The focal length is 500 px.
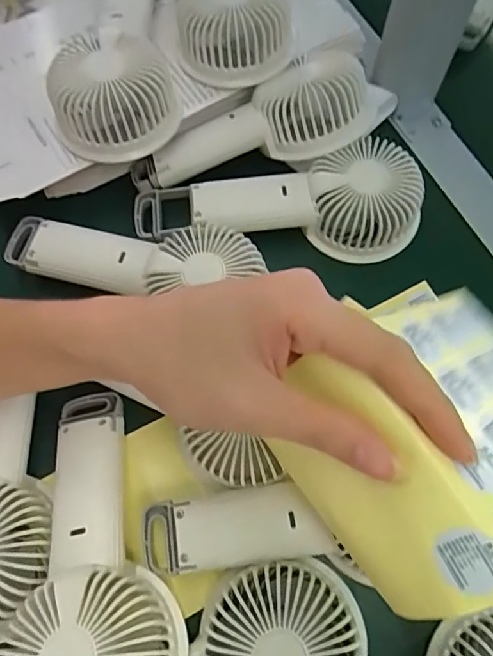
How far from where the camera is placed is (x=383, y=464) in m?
0.185

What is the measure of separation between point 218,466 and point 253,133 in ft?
0.743

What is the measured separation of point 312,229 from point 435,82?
168mm

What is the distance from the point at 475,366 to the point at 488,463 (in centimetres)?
5.4

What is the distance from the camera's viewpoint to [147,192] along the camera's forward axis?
36.5 centimetres

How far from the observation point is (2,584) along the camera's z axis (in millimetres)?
257

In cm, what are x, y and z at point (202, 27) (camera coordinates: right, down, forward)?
(-3.0, -20.8, 34.5)

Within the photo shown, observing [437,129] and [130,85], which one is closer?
[130,85]

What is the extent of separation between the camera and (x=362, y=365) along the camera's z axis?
18.5 centimetres

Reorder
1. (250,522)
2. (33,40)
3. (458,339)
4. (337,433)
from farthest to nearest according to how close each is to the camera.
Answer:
(33,40)
(250,522)
(458,339)
(337,433)

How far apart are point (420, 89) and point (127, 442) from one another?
1.157ft

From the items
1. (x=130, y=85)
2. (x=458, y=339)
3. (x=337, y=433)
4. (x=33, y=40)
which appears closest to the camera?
(x=337, y=433)

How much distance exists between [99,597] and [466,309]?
23.2cm

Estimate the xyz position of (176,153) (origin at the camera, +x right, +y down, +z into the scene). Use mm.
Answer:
(-51, -127, 361)

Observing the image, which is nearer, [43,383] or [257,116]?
[43,383]

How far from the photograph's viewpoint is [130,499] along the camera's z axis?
31.3 centimetres

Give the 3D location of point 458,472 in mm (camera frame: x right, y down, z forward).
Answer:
(78, 53, 184)

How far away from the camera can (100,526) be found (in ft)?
0.878

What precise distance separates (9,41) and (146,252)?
0.211 metres

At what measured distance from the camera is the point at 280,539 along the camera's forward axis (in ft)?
0.907

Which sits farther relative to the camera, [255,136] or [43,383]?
[255,136]

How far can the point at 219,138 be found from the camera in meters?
0.357

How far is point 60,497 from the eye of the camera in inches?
11.05
